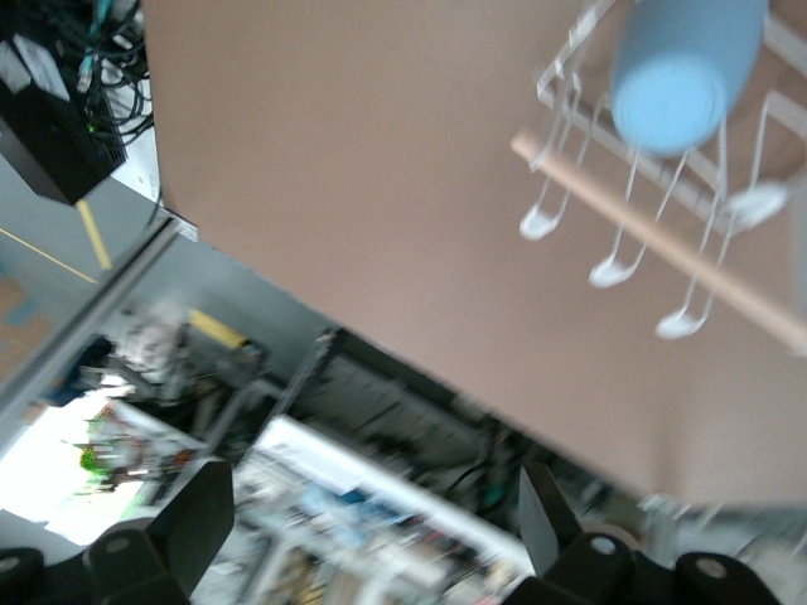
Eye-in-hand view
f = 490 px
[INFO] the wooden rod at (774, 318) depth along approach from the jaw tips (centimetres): 14.7
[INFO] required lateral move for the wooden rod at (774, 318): right
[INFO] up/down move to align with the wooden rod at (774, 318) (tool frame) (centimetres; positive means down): -4.3
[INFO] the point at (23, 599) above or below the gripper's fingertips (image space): below
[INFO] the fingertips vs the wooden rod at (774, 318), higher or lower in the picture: lower
